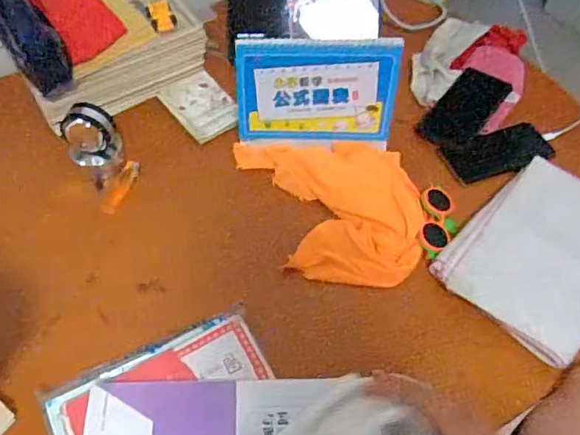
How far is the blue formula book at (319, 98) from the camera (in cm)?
73.9
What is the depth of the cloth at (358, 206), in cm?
72.3
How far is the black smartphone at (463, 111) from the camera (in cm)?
82.7
